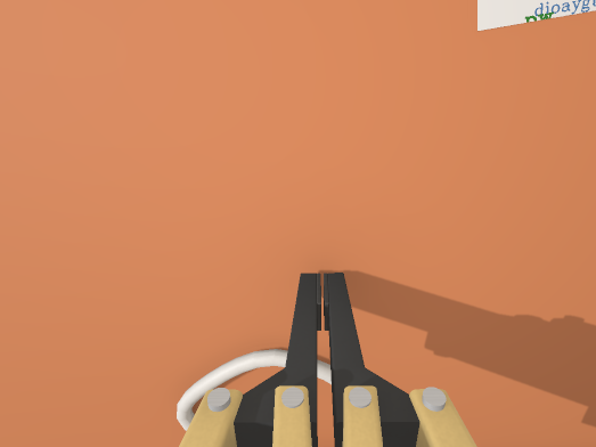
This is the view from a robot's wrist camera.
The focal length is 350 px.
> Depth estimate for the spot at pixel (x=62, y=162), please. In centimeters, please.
12.2 centimeters
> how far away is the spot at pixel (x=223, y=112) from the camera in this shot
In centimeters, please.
11.0 centimeters
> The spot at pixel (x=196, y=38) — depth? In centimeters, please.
10.4 centimeters
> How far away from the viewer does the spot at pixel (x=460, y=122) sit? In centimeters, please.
10.3 centimeters
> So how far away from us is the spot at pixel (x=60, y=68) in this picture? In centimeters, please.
11.1 centimeters
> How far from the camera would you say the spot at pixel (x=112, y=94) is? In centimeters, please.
11.2 centimeters
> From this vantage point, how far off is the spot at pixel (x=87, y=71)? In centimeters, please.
11.1 centimeters
